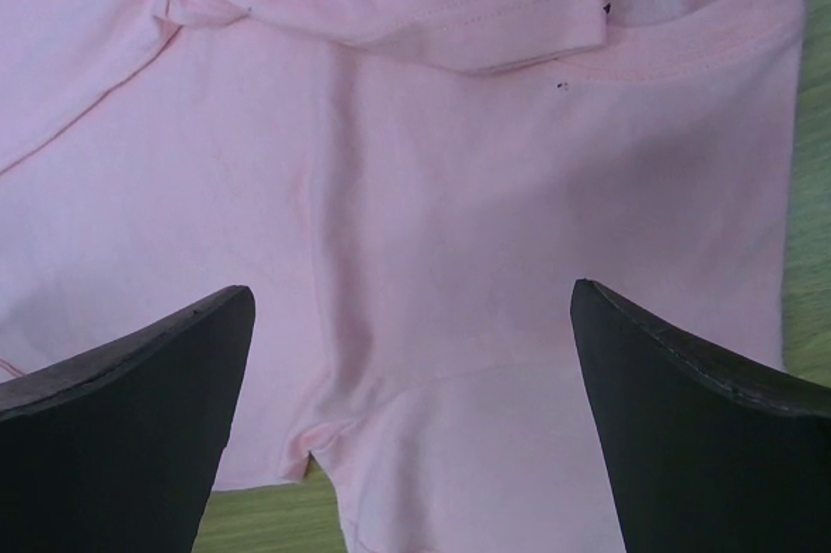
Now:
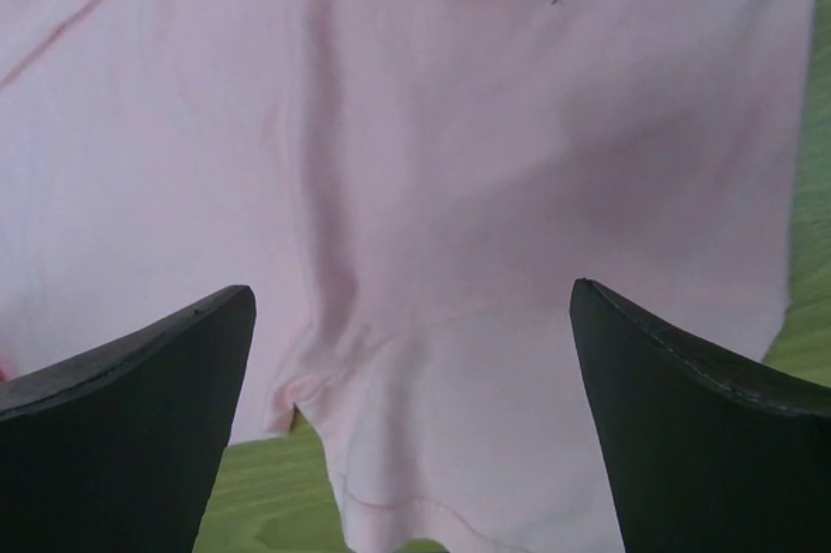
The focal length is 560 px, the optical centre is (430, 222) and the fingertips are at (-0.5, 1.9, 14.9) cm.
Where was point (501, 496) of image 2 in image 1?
[509, 550]
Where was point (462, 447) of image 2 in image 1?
[470, 500]
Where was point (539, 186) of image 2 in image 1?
[546, 251]
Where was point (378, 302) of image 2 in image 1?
[392, 356]
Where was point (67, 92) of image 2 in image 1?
[108, 148]
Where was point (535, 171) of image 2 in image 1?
[541, 237]
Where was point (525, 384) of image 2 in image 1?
[534, 438]
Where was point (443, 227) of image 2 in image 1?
[455, 287]
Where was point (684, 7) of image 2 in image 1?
[678, 95]
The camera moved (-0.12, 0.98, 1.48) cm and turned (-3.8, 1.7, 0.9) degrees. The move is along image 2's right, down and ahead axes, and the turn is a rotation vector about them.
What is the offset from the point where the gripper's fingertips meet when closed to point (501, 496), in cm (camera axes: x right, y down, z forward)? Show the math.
Match in image 1: (509, 550)
Lens distortion: small
Without the rotation = (509, 550) rotated by (3.8, -1.7, -0.9) degrees = (494, 500)
Parallax in x = 494 − 501 = -7 px, too small to triangulate
Depth by eye ≈ 25.7 cm
Right of the camera = (x − centre x) × depth / focal length = (501 − 430) × 25.7 / 560 = 3.3 cm
Down from the camera = (y − centre y) × depth / focal length = (496 − 222) × 25.7 / 560 = 12.6 cm
Offset = (right, down, depth) − fingertips = (3.3, 12.6, 25.7) − (-0.5, 1.9, 14.9) = (3.8, 10.7, 10.8) cm
Would closing now pinch that exact spot? no
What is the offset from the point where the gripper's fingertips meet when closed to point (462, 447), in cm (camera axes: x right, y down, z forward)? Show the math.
Match in image 1: (470, 500)
Lens distortion: small
Without the rotation = (470, 500) rotated by (3.8, -1.7, -0.9) degrees = (456, 454)
Parallax in y = 454 − 447 = 7 px, too small to triangulate
Depth by eye ≈ 25.7 cm
Right of the camera = (x − centre x) × depth / focal length = (462 − 430) × 25.7 / 560 = 1.5 cm
Down from the camera = (y − centre y) × depth / focal length = (447 − 222) × 25.7 / 560 = 10.3 cm
Offset = (right, down, depth) − fingertips = (1.5, 10.3, 25.7) − (-0.5, 1.9, 14.9) = (2.0, 8.4, 10.8) cm
Would closing now pinch that exact spot? no
